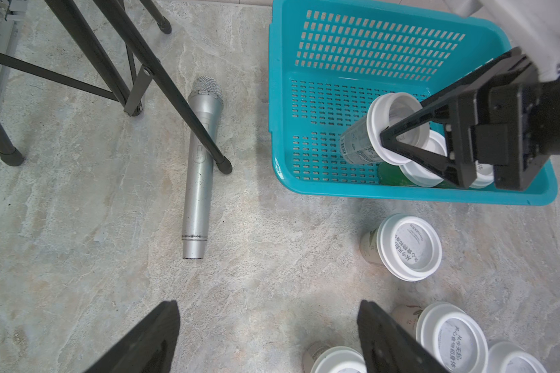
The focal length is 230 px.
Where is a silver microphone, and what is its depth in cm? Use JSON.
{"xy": [205, 99], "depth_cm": 30.3}
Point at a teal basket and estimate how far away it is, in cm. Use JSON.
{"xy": [353, 49], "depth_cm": 35.1}
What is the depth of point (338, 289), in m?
0.300
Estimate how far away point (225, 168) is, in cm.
31.0
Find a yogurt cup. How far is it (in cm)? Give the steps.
Location: (403, 246)
Opposite edges: (390, 271), (418, 217)
Size in pixels = √((418 − 390)² + (271 − 217)²) = 61 px
True size ≈ 6.7 cm
Depth = focal length × true size / size in pixels = 230 × 6.7 / 61 = 25.3 cm
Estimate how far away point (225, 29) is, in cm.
39.3
